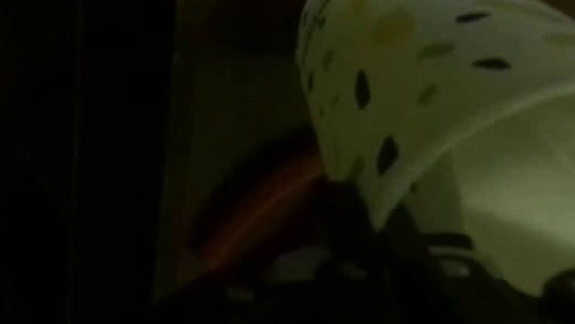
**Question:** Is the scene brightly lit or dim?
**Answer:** Very dim

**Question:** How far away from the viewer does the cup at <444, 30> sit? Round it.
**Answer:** 17 centimetres.

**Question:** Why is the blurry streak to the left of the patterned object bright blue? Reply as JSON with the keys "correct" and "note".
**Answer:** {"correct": false, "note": "The blurry streak is reddish, not bright blue."}

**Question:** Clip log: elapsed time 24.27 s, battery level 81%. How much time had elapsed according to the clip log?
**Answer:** The elapsed time was 24.27 s.

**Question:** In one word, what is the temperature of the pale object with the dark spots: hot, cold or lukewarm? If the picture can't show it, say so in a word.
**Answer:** Unknown

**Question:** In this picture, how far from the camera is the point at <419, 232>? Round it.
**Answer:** 15 centimetres.

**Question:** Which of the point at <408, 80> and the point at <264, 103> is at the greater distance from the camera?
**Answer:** The point at <264, 103>.

